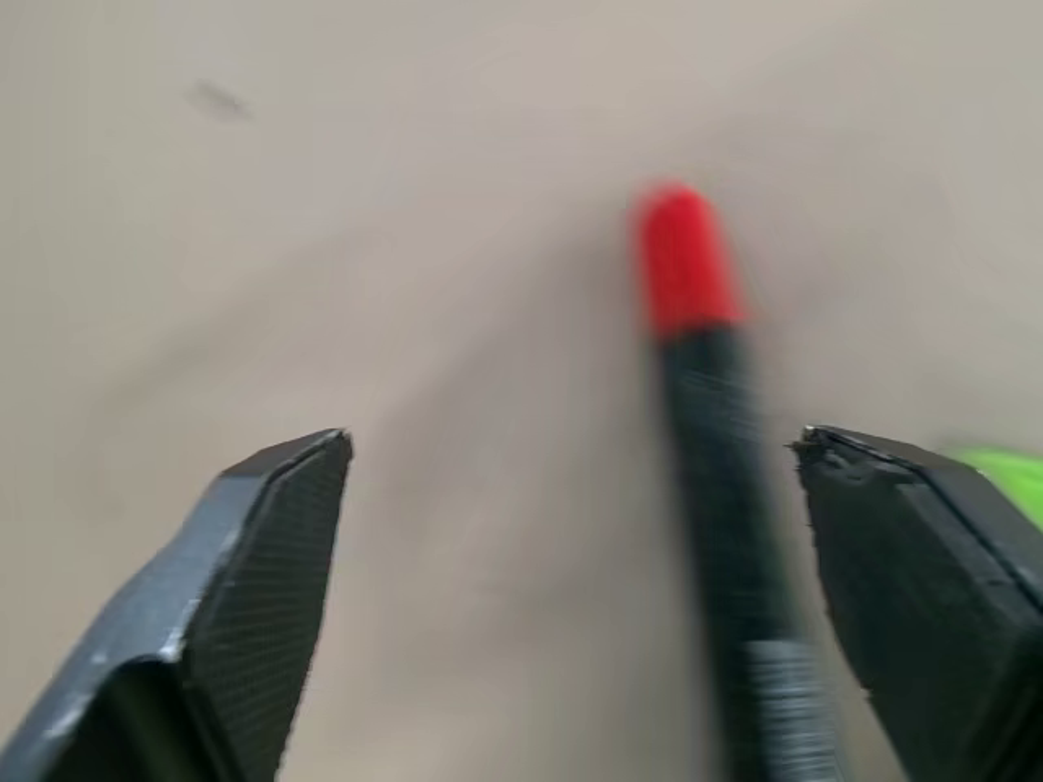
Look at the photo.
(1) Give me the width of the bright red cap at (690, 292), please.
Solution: 16mm
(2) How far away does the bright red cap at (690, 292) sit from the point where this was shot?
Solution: 118mm
